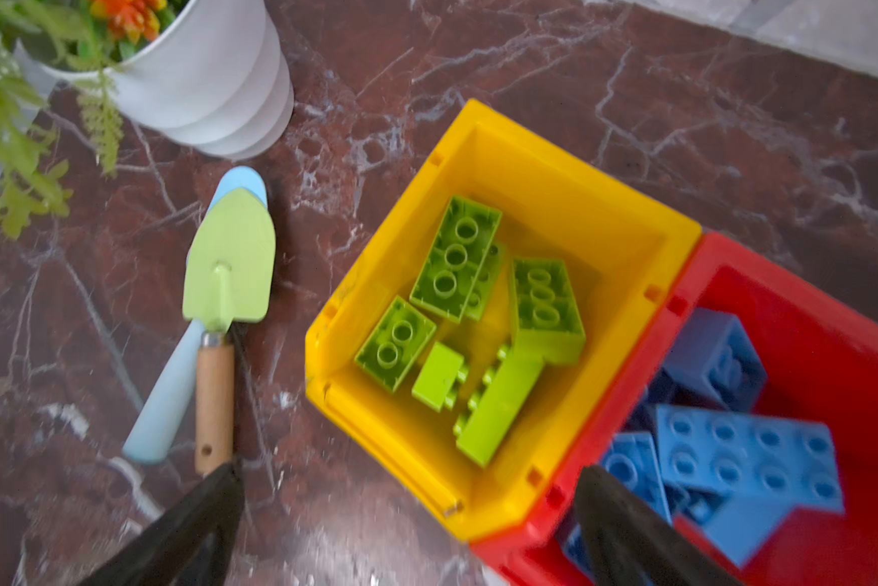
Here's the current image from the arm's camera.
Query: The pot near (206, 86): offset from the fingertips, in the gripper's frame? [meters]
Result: left 0.113 metres, up 0.095 metres, forward 0.167 metres
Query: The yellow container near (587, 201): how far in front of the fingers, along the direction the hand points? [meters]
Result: around 0.101 metres
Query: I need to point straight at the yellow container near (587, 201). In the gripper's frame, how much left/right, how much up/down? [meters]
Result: right 0.090 metres, up 0.048 metres
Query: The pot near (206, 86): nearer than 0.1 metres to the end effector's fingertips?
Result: no
